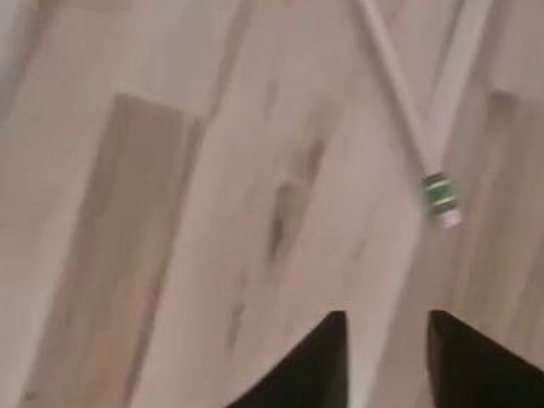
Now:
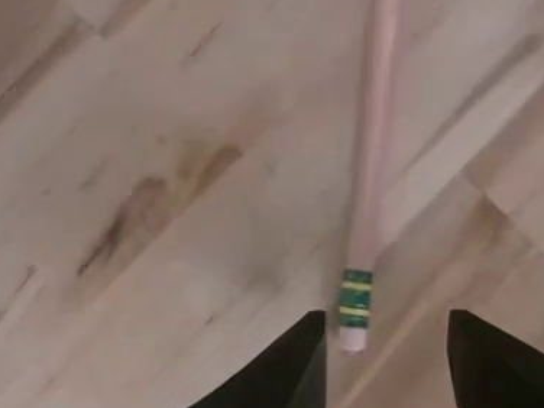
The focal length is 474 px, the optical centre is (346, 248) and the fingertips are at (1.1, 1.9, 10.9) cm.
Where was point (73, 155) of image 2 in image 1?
[232, 197]
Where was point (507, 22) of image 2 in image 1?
out of view
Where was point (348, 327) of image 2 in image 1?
[442, 213]
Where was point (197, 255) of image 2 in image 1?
[331, 219]
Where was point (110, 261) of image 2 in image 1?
[283, 247]
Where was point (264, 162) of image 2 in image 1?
[341, 143]
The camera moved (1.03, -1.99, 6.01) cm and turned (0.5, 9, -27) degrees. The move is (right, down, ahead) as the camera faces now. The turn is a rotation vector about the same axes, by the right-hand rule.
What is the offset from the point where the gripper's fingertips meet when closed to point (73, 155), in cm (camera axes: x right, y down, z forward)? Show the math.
Same point in image 1: (232, 197)
Lens distortion: small
With the camera's turn undone = (232, 197) rotated by (-0.5, -9, 27) degrees = (190, 133)
Parallax in x = 190 − 73 = 117 px
Pixels from centre = 190 − 346 = -156 px
Depth = (focal length × move right − pixels from centre × move ahead) / parallax = (474 × 1.03 − (-156) × 6.01) / 117 = (488.22 − (-937.56)) / 117 = 1425.78 / 117 = 12.2 cm
Right of the camera = (x − centre x) × depth / focal length = (73 − 346) × 12.2 / 474 = -7.0 cm
Down from the camera = (y − centre y) × depth / focal length = (155 − 248) × 12.2 / 474 = -2.4 cm
From the fingertips = (right, down, depth) − fingertips = (-7.0, -2.4, 12.2) − (1.1, 1.9, 10.9) = (-8.1, -4.3, 1.3) cm
Would closing now pinch that exact spot? no
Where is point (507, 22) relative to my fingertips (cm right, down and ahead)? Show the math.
Same point in image 1: out of view, so can't triangulate
Depth ≈ 13.0 cm
Right of the camera = (x − centre x) × depth / focal length = (507 − 346) × 13.0 / 474 = 4.4 cm
Down from the camera = (y − centre y) × depth / focal length = (22 − 248) × 13.0 / 474 = -6.2 cm
From the fingertips = (right, down, depth) − fingertips = (4.4, -6.2, 13.0) − (1.1, 1.9, 10.9) = (3.3, -8.1, 2.1) cm
Would closing now pinch that exact spot? no
